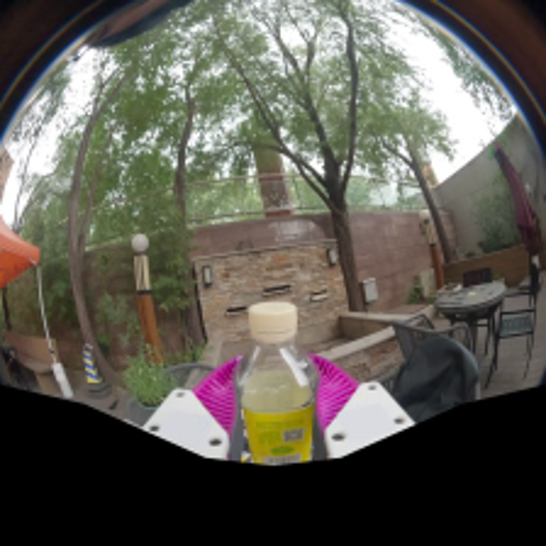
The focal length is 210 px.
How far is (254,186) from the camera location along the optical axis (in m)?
3.242

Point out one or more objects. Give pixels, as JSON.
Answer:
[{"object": "pale cap", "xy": [274, 320]}, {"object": "slim post", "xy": [145, 288]}, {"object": "dark patio table", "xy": [469, 298]}, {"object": "low brick wall", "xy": [269, 252]}, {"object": "bottle", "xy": [276, 391]}]

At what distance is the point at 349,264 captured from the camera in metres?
3.510

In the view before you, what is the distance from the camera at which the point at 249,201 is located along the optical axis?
3.226 m

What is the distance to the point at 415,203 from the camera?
3.943 metres

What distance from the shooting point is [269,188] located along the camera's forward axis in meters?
3.368
